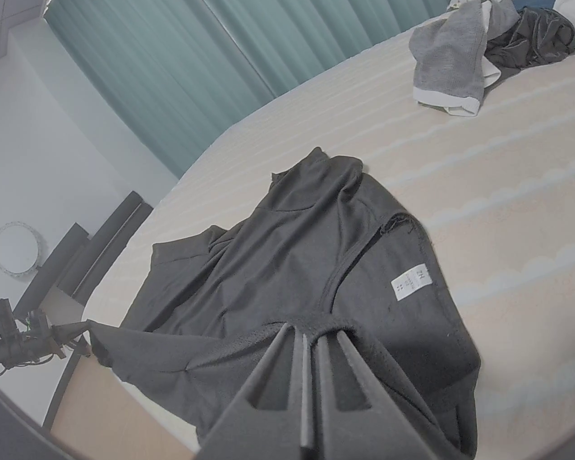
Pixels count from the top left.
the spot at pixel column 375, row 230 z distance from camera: 222 mm
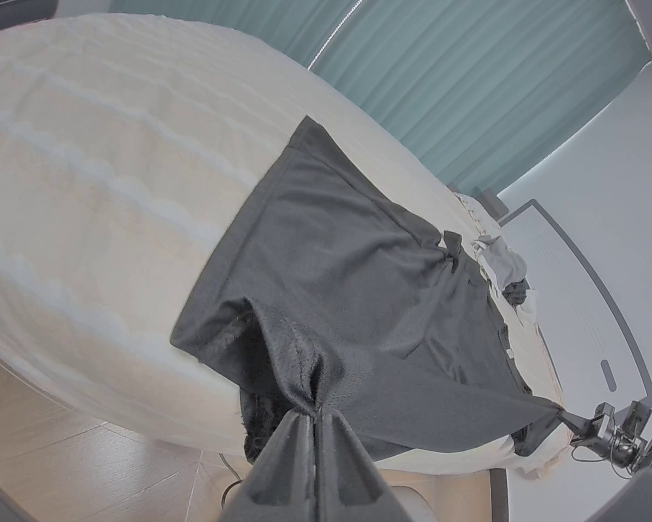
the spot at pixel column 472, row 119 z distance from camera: 1418 mm
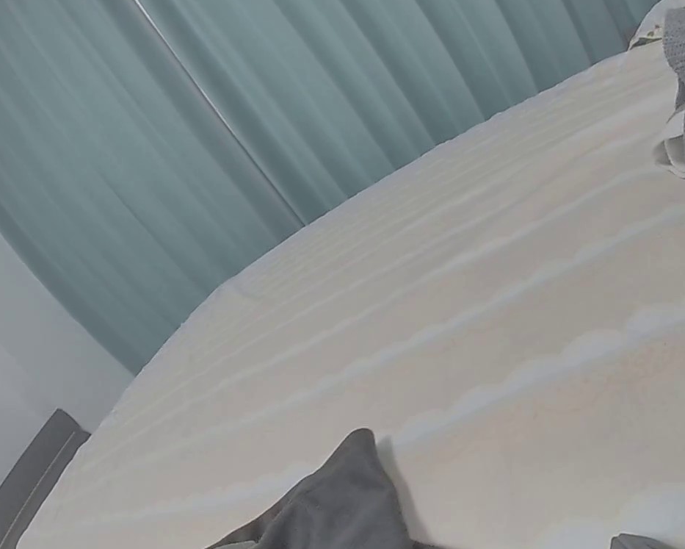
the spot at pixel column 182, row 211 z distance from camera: 1683 mm
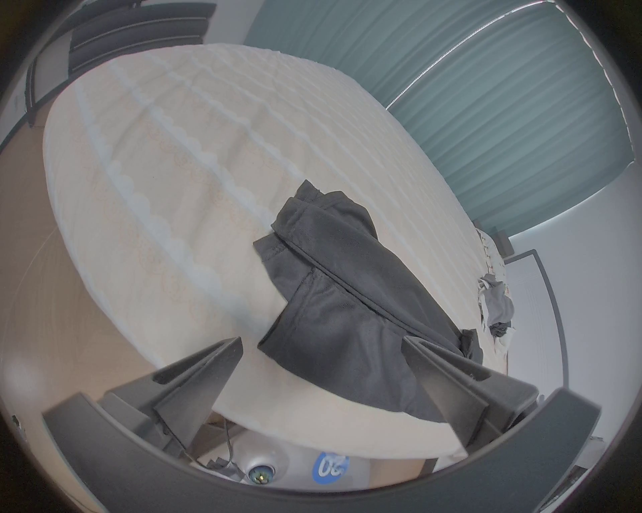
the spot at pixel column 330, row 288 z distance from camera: 165 mm
